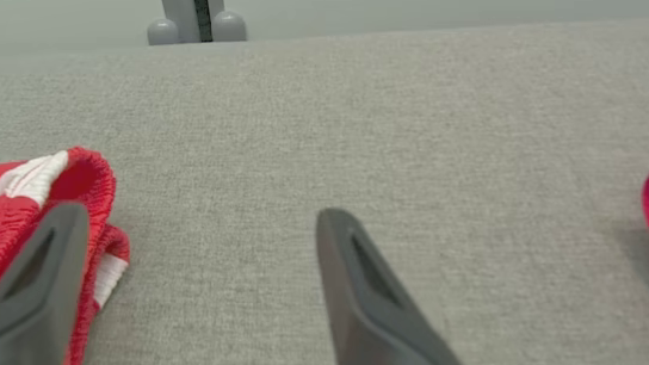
Which object, pixel (442, 127) or pixel (642, 326), has more distance to the camera?
(A) pixel (642, 326)
(B) pixel (442, 127)
B
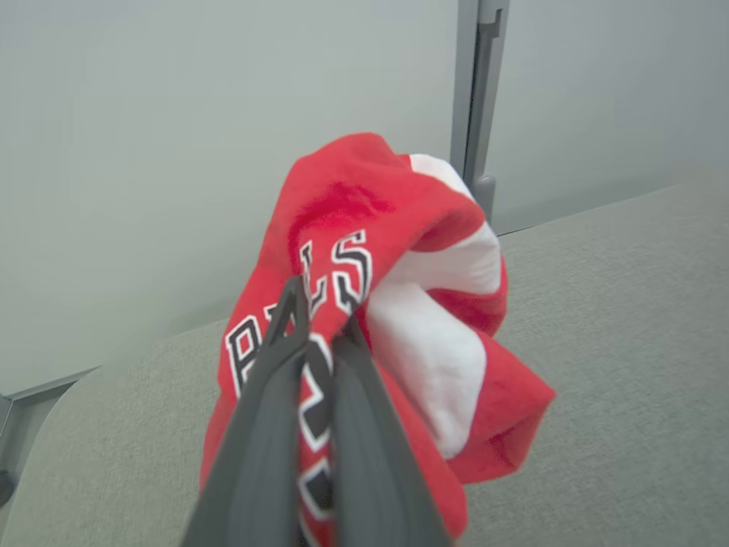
Which object, pixel (724, 376) or pixel (51, 39), has more distance to the camera?
(A) pixel (51, 39)
(B) pixel (724, 376)
A
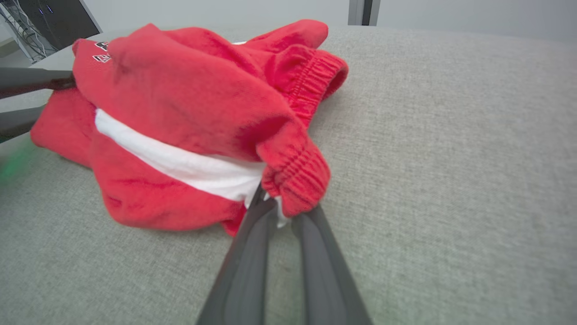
Which object, pixel (347, 211) or pixel (368, 97), has more distance to the camera?
(A) pixel (368, 97)
(B) pixel (347, 211)
A
